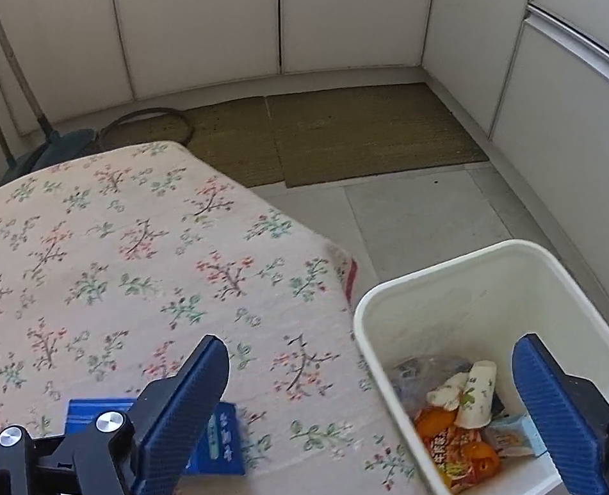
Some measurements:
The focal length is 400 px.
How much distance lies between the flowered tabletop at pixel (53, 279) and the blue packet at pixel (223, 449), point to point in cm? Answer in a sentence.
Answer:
I'd say 25.8 cm.
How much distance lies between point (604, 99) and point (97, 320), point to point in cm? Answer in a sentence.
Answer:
I'd say 69.6 cm.
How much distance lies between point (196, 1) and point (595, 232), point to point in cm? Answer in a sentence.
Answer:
I'd say 95.5 cm.
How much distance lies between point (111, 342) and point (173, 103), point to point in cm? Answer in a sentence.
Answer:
I'd say 84.6 cm.
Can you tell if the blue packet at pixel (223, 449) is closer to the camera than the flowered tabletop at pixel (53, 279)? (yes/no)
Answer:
Yes
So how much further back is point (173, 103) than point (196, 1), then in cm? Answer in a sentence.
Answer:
I'd say 21.7 cm.
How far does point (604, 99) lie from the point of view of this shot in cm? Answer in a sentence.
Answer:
It's roughly 42.5 cm from the lens.
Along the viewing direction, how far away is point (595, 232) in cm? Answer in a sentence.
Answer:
Point (595, 232) sits about 50.9 cm away.
